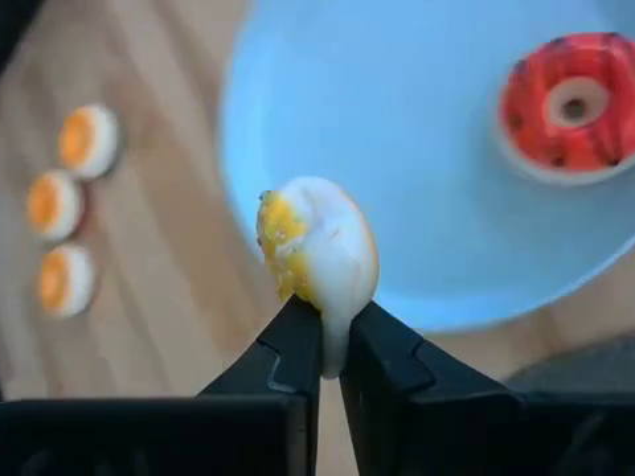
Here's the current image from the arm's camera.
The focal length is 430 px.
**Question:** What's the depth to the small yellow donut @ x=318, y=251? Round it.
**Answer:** The range from the camera to the small yellow donut @ x=318, y=251 is 4 inches.

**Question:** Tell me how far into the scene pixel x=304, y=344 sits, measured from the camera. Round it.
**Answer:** Pixel x=304, y=344 appears at a camera distance of 3 inches.

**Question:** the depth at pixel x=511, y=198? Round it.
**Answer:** In camera coordinates, pixel x=511, y=198 has a depth of 6 inches.

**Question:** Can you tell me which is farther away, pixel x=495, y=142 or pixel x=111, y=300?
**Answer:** In this photo, of pixel x=495, y=142 and pixel x=111, y=300, the more distant one is pixel x=111, y=300.

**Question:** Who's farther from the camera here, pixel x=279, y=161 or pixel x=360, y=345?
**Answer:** Ranking pixel x=279, y=161 and pixel x=360, y=345 by depth, the farther comes out as pixel x=279, y=161.

